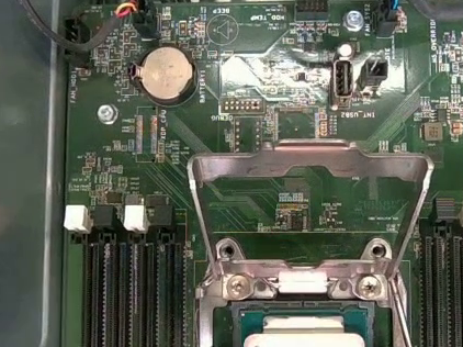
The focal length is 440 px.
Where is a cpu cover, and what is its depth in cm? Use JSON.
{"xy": [248, 160], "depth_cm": 10.8}
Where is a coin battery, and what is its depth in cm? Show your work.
Location: (168, 74)
Endpoints: (149, 52), (184, 100)
Size in pixels = √((184 − 149)² + (100 − 52)²) = 59 px
Physical size ≈ 2.3 cm
Depth = focal length × physical size / size in pixels = 440 × 2.3 / 59 = 17.2 cm
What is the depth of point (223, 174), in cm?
11.3
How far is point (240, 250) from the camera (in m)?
0.16
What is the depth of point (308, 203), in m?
0.16
